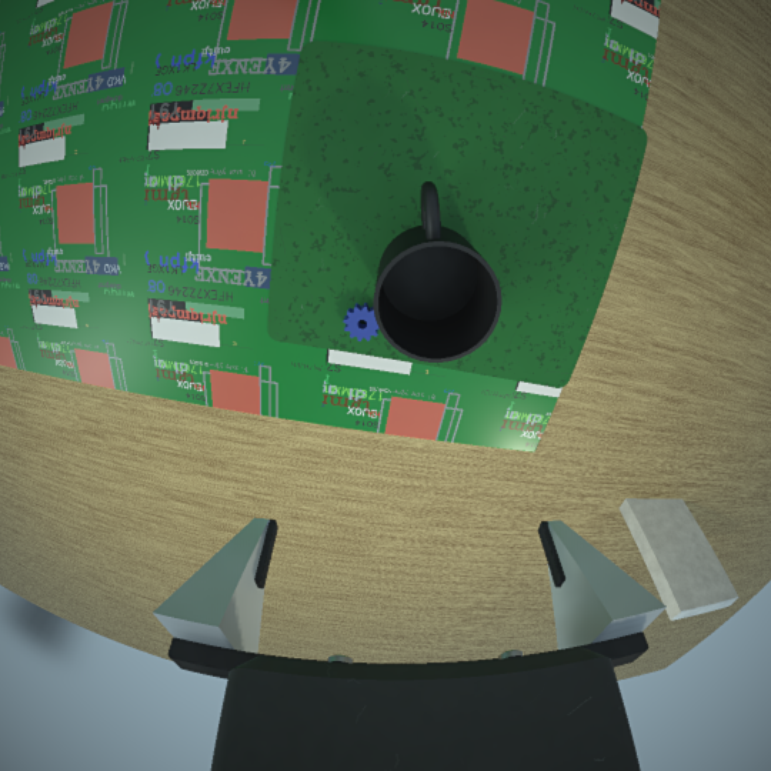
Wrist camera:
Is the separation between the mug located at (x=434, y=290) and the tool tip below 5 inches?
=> no
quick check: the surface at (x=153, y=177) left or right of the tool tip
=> Left, judging by the image.
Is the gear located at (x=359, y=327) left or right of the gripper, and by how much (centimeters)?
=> Best guess: 3.2 centimeters left.
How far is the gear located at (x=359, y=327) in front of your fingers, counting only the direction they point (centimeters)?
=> I'd say 23.4 centimeters.
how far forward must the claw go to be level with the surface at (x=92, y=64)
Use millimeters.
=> Something like 254 millimeters.
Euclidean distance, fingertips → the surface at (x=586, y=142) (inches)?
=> 12.5 inches.
